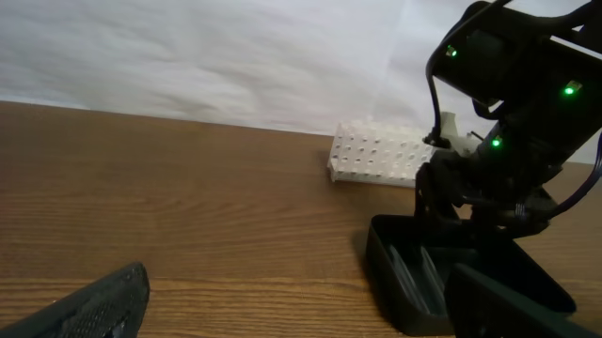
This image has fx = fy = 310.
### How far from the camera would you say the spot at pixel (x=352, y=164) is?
0.493 m

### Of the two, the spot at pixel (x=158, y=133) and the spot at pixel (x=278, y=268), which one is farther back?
the spot at pixel (x=158, y=133)

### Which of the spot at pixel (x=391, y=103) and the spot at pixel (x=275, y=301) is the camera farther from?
the spot at pixel (x=391, y=103)

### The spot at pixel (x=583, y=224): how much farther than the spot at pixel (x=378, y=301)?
0.214 m

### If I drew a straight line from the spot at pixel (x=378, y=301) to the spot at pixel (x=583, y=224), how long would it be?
0.469 m

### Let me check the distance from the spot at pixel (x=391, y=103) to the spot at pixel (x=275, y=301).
0.499 m

